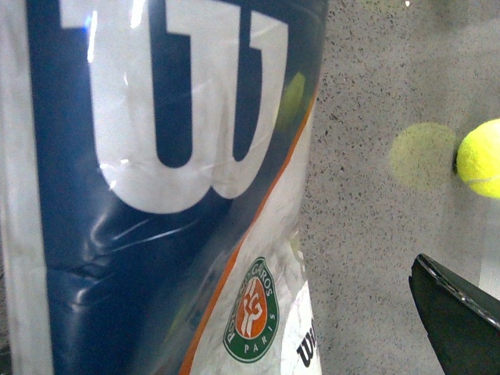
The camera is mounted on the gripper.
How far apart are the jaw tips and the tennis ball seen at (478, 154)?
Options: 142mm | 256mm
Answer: 256mm
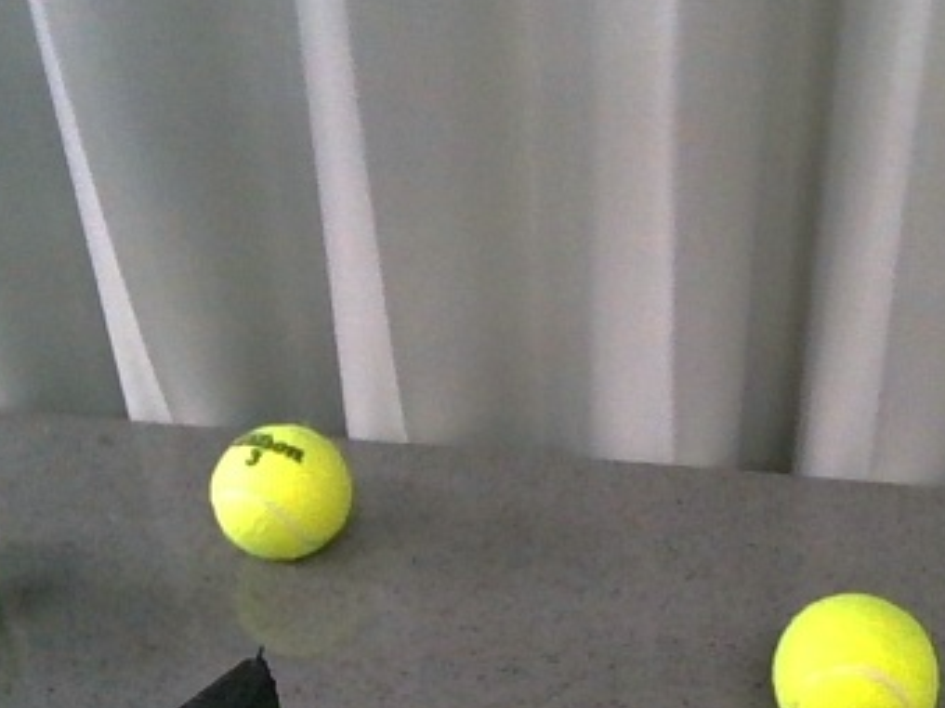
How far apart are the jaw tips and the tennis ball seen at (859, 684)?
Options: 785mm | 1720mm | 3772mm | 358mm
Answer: 358mm
